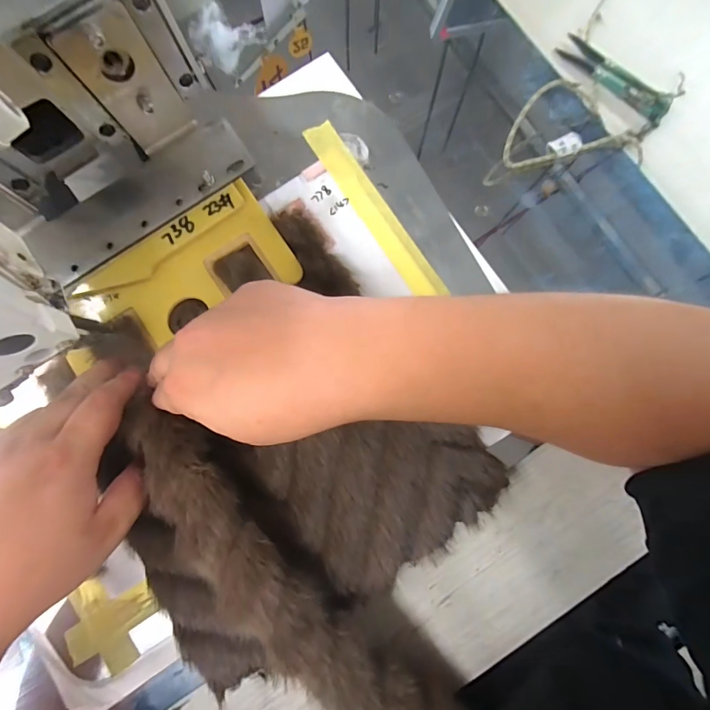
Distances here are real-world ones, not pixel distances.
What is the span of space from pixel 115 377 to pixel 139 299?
0.061 m

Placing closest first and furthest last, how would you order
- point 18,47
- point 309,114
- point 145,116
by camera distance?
point 18,47 < point 145,116 < point 309,114

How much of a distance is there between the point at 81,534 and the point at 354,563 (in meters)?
0.166

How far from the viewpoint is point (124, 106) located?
239 mm

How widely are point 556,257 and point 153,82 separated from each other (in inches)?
12.42

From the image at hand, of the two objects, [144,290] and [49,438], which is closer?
[49,438]

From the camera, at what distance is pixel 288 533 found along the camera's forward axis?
0.819 ft

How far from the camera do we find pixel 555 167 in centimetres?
28.8

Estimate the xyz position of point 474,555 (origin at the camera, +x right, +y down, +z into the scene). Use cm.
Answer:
(9.2, 15.4, 27.8)

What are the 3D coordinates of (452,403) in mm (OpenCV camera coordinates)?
(46, 23, 171)

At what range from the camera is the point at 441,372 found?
0.163 meters

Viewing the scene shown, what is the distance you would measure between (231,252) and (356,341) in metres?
0.165

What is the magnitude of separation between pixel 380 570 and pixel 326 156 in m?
0.314

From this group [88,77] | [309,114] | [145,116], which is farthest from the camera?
[309,114]

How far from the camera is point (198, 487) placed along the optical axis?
0.741 feet

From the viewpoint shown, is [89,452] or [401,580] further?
[401,580]

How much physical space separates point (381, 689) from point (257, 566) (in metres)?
0.112

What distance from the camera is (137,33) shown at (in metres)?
0.211

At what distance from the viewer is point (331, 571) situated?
0.246m

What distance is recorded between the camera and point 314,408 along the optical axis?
167 millimetres

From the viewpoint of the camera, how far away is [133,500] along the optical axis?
23.3 cm

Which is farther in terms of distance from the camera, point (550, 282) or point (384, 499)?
point (550, 282)

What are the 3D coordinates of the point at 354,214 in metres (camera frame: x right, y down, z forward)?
(0.000, -0.112, 0.288)
